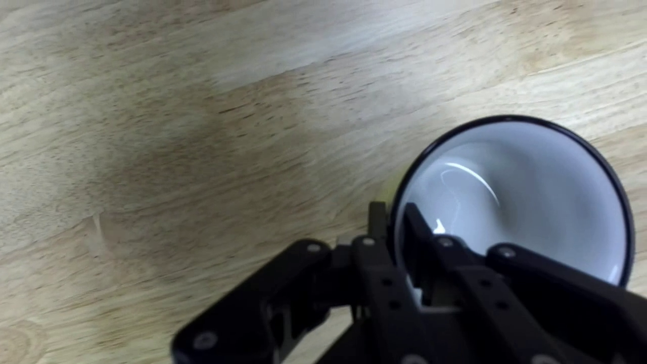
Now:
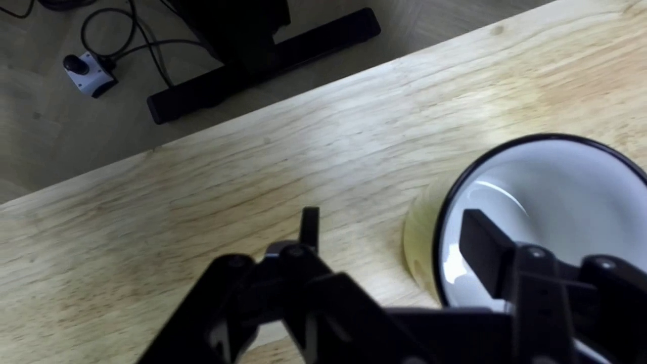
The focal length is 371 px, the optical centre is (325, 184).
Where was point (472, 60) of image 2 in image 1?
out of view
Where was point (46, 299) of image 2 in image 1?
[97, 25]
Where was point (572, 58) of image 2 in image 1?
out of view
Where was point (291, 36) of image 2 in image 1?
out of view
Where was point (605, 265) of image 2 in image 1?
on the gripper
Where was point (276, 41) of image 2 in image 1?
out of view
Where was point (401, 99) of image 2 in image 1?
out of view
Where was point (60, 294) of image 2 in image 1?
[110, 21]
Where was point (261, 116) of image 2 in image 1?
out of view
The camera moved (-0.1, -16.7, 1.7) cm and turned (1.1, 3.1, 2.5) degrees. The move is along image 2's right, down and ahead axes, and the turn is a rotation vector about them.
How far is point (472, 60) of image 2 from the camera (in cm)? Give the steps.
Same point in image 1: out of view, so can't triangulate
Estimated depth ≈ 23.5 cm
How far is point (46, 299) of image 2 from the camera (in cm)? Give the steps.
Same point in image 1: (97, 25)
Lens distortion: small
With the camera's turn undone = (97, 25) rotated by (-1.1, -3.1, -2.5) degrees = (63, 39)
Disparity in y = 39 - 299 = -260 px
Pixels from centre = 39 - 184 = -145 px
Depth = (focal length * move down - pixels from centre * move ahead) / disparity = (371 * (-16.7) - (-145) * 1.7) / (-260) = (-6195.7 - (-246.5)) / (-260) = -5949.2 / (-260) = 22.9 cm
